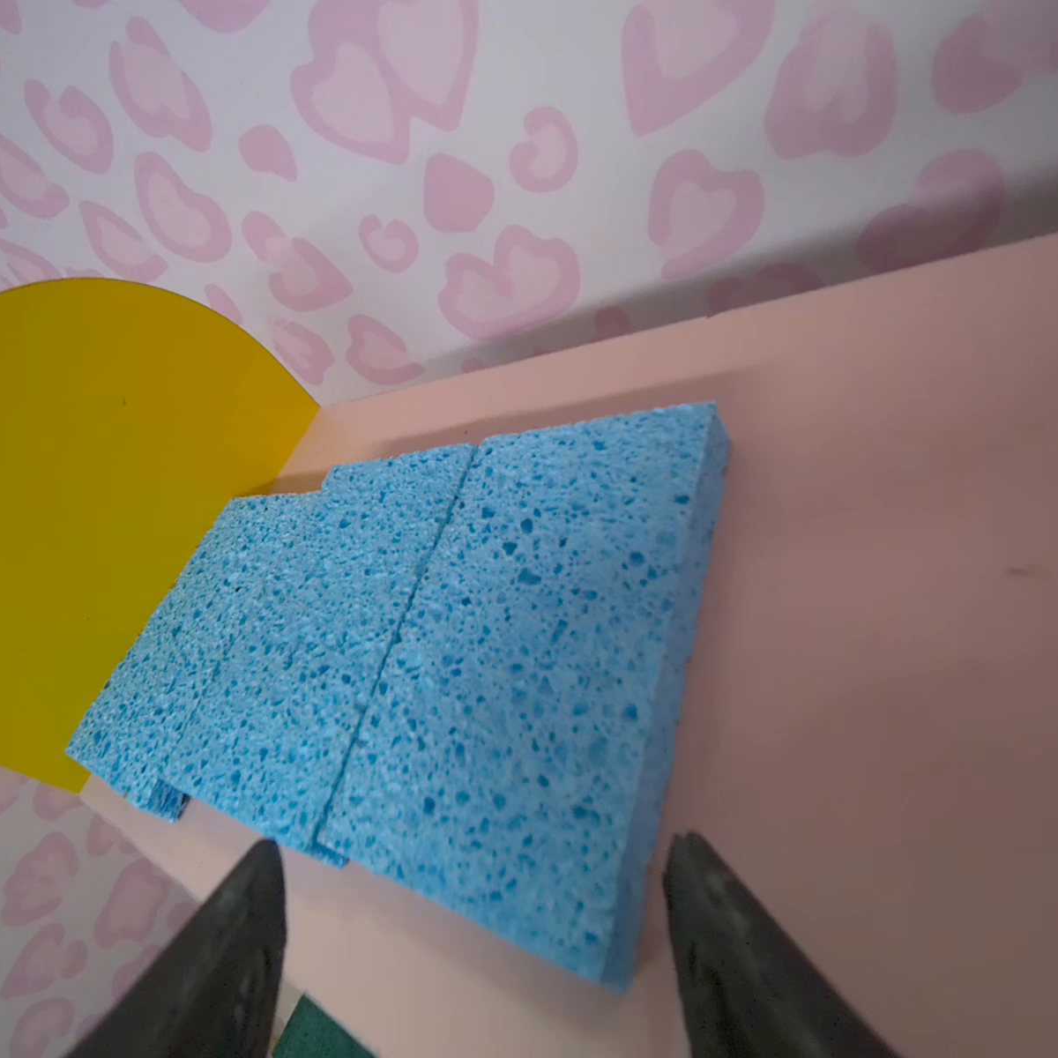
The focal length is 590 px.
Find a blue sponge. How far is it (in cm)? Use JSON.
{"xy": [510, 762], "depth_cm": 12.7}
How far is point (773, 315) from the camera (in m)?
0.172
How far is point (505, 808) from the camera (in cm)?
12.2
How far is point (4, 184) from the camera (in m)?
0.442
